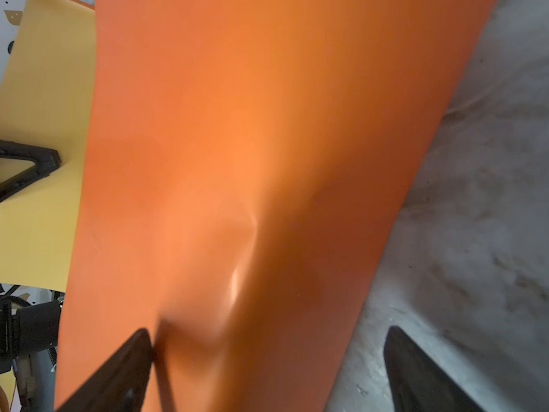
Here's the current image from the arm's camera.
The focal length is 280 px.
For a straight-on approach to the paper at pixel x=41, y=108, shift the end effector 175 mm to the left and 41 mm up.
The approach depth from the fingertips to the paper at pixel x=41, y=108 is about 149 mm.
